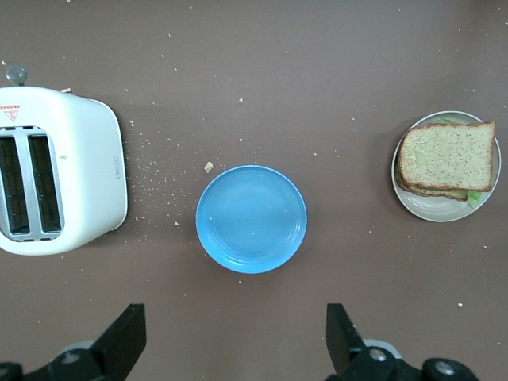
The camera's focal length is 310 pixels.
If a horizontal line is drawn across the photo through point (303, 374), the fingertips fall above it.
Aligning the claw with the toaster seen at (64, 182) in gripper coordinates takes 23.7 cm left and 5.6 cm up.
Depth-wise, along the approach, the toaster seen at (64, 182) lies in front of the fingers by 23.3 cm.
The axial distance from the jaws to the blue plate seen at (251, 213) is 40.0 cm.
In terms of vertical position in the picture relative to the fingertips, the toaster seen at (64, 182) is further up.
